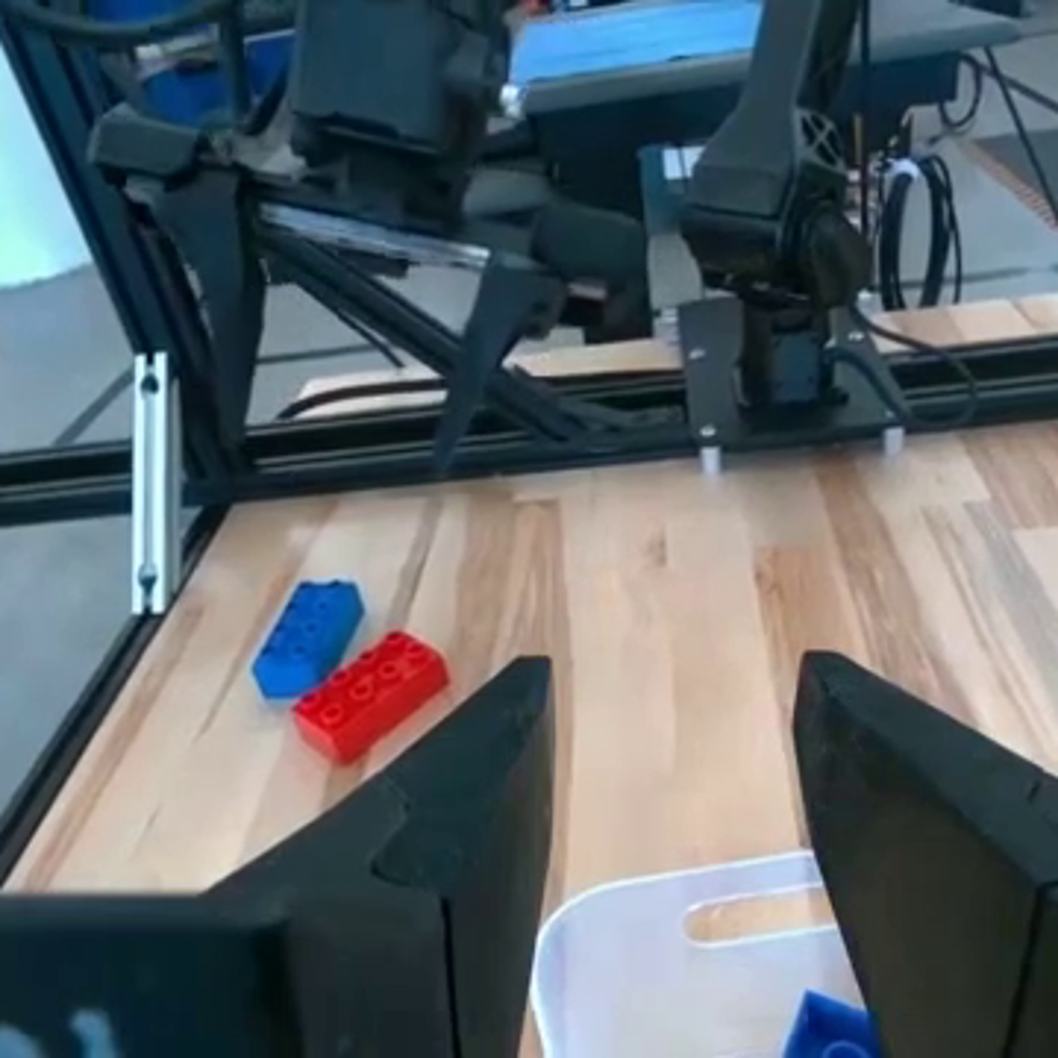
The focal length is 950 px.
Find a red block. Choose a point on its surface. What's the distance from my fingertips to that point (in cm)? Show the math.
Where the fingertips would meet: at (678, 695), depth ≈ 10.9 cm
Red block: at (380, 689), depth ≈ 42.0 cm
Ahead = object depth - fingertip depth = 42.0 - 10.9 = 31.1 cm
Right of the fingertips ≈ -10.1 cm
Down from the fingertips ≈ 5.0 cm
Distance = √(ahead² + right² + down²) = √(31.1² + (-10.1)² + 5.0²) = 33.1 cm
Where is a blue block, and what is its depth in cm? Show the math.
Position in the image: (321, 618)
Opposite edges: (276, 698), (340, 583)
Size in pixels = √((340 - 276)² + (698 - 583)²) = 132 px
True size ≈ 6.6 cm
Depth = focal length × true size / size in pixels = 950 × 6.6 / 132 = 47.5 cm
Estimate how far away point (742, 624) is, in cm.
45.0
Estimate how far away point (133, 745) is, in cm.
43.9
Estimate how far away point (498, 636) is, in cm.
46.7
